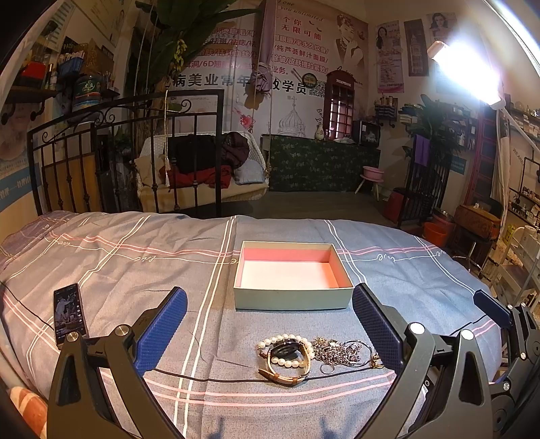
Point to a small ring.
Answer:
(326, 368)

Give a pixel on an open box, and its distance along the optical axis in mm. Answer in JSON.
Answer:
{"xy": [290, 301], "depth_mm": 324}

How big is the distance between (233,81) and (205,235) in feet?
8.62

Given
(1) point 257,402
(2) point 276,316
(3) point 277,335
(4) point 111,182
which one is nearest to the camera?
(1) point 257,402

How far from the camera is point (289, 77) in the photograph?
8.051 feet

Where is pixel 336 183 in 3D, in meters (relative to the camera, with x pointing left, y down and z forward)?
(-0.988, -0.643, 2.901)

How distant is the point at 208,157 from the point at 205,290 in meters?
1.53

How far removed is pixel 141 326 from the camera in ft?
0.23

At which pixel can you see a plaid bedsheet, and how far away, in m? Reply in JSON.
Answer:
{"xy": [135, 257], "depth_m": 0.440}

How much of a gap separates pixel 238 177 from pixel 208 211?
15.16 inches

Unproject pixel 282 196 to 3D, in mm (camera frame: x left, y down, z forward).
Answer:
(-155, -395, 2580)

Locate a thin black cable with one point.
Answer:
[220,381]

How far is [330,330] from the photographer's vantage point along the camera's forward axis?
11.48 inches

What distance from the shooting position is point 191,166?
156.5 centimetres

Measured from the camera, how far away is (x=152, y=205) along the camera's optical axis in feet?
4.55

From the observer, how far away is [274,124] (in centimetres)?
271.9

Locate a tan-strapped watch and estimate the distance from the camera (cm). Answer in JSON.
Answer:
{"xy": [287, 365], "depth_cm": 22.9}

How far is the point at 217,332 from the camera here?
0.29 m

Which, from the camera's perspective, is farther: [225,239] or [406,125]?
[406,125]

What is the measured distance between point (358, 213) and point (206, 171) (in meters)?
1.68

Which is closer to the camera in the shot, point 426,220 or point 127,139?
point 127,139

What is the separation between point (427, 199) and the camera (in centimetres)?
198.6

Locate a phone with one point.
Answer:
(69, 312)
